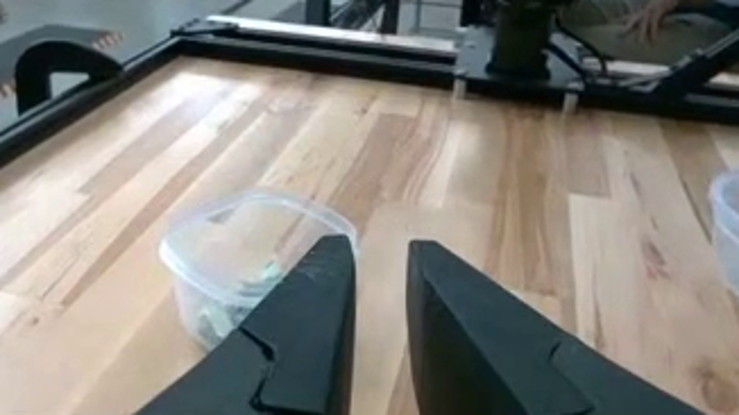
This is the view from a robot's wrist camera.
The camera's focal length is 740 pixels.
- How far are the surface at (658,130) and the surface at (87,257) from each other?
- 20.4 inches.
- Report the point-to-point distance between the surface at (137,329) and the surface at (134,388).
- 1.8 inches.
- What's the distance from my viewpoint to the surface at (89,144)?
- 23.1 inches.
- From where this photo was taken, how far away is the surface at (134,388)?
- 13.7 inches.
- Ranking the surface at (277,159) and the surface at (728,400) by distance from the camera, which comes out farther?
- The surface at (277,159).
- What's the camera depth reading for the surface at (658,130)?
- 27.3 inches.
